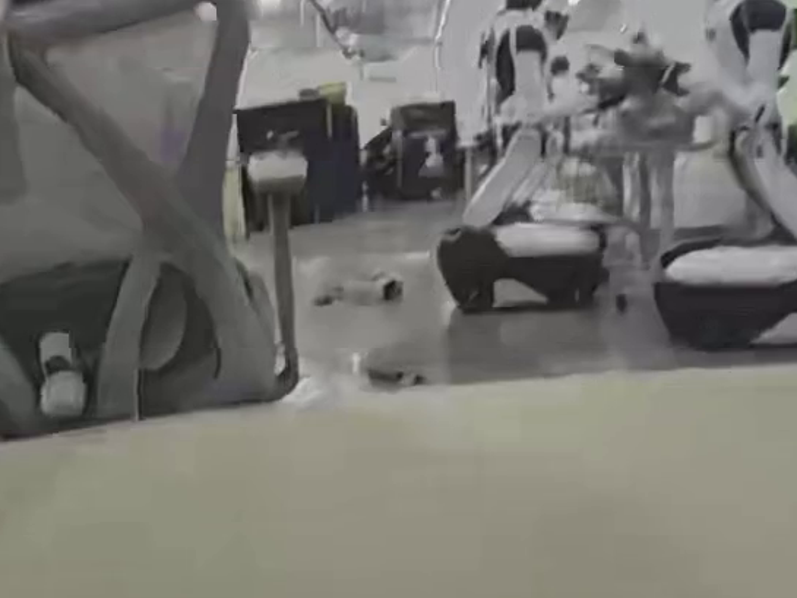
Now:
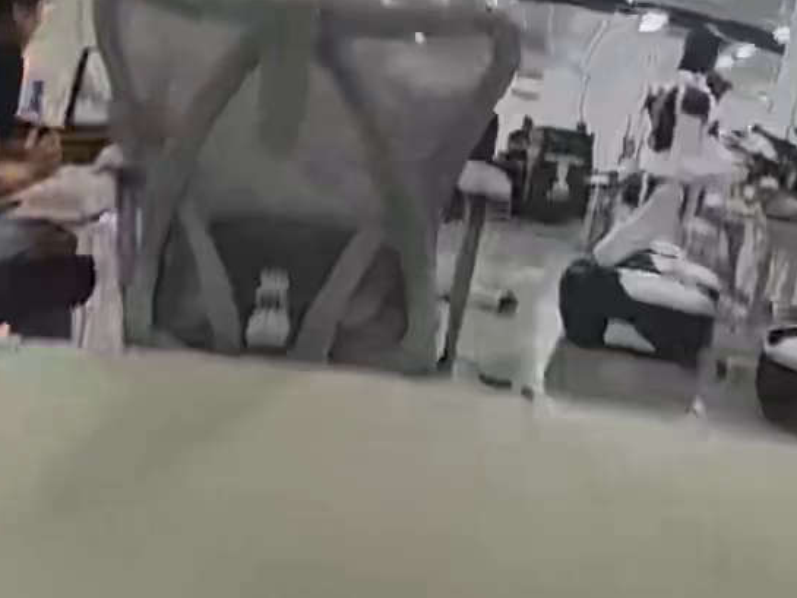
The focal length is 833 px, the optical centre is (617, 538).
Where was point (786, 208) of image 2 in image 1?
[651, 125]
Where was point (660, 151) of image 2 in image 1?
[507, 99]
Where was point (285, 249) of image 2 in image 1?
[65, 303]
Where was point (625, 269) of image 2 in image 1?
[499, 227]
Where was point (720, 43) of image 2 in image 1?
out of view
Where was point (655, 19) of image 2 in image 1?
out of view
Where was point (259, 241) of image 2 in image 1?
[35, 303]
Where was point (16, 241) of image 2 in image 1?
out of view
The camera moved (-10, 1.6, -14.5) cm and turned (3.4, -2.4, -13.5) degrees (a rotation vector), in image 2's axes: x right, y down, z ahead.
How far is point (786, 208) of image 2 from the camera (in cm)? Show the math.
In image 1: (651, 125)
Lens distortion: too large to triangulate
Depth: about 351.4 cm
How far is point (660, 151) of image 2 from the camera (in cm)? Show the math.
In image 1: (507, 99)
Lens distortion: too large to triangulate
Depth: about 336.4 cm
